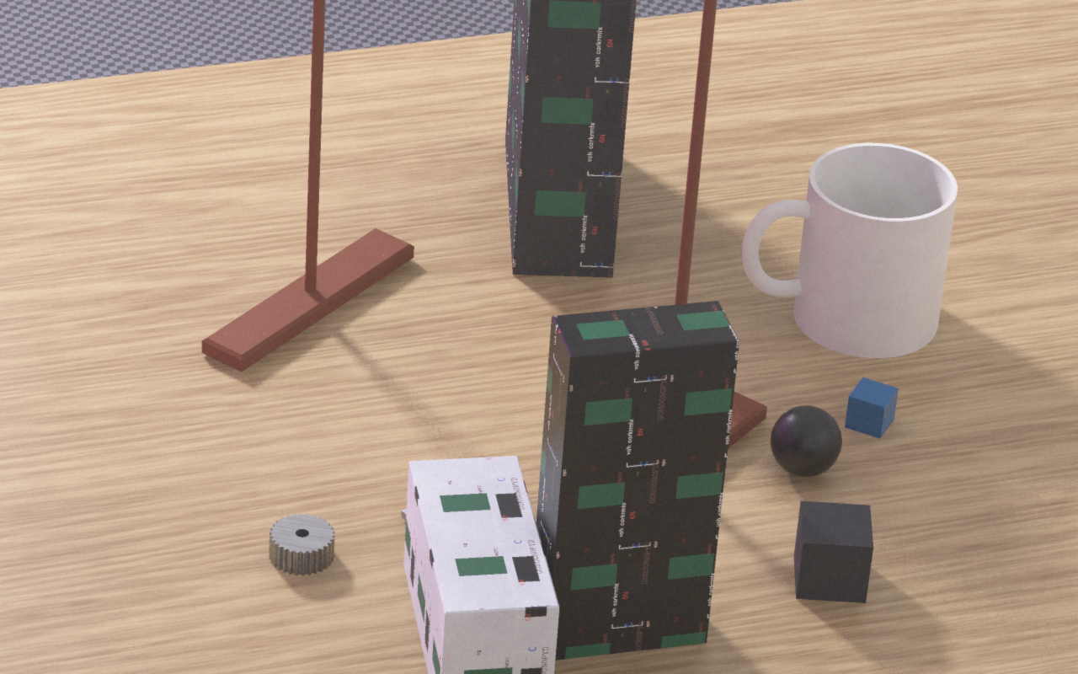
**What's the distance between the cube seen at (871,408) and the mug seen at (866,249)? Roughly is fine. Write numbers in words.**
Ten centimetres

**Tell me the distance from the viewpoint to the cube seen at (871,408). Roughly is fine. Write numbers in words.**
Two hundred ten centimetres

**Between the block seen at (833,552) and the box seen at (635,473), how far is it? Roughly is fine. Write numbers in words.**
Fifteen centimetres

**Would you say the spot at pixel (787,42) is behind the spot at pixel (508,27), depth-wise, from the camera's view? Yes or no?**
No

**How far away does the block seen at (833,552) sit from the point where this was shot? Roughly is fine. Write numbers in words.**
One hundred ninety-six centimetres

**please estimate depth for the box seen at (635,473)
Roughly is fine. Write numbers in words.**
One hundred eighty-seven centimetres

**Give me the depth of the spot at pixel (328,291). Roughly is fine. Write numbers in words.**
Two hundred eighteen centimetres

